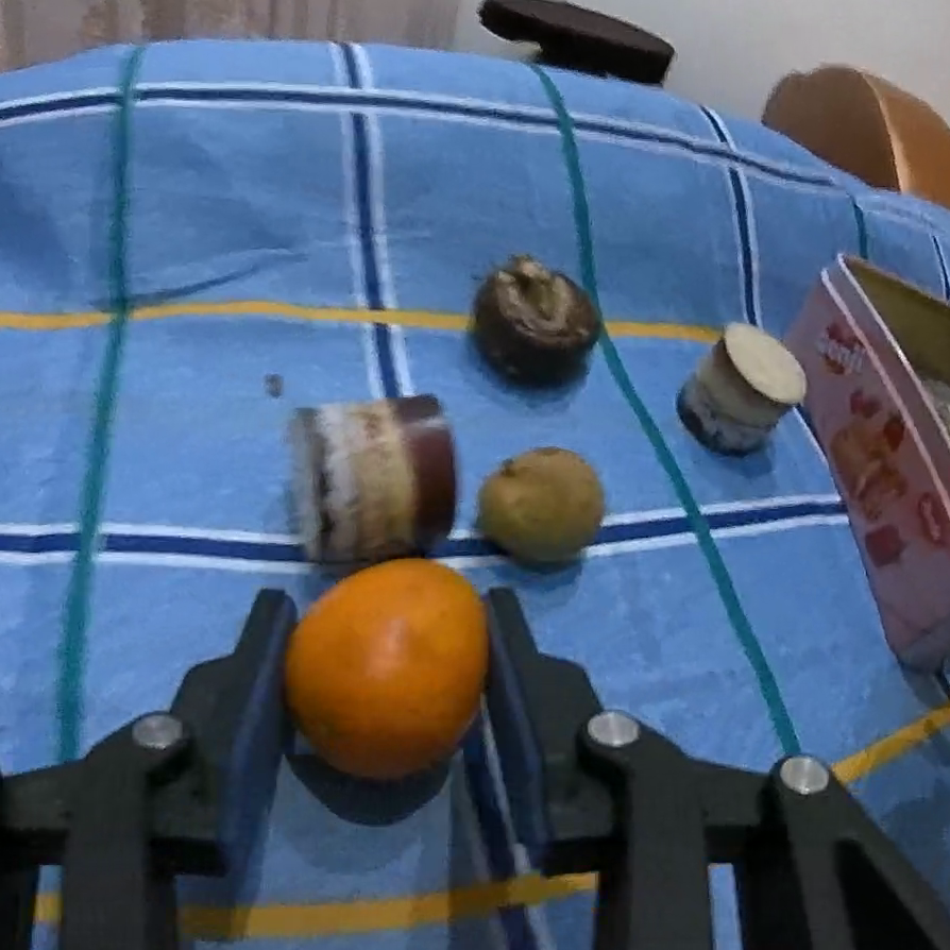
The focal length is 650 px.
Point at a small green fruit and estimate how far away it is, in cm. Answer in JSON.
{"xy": [542, 502], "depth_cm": 13.9}
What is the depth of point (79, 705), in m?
0.11
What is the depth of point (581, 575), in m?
0.15
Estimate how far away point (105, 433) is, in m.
0.16
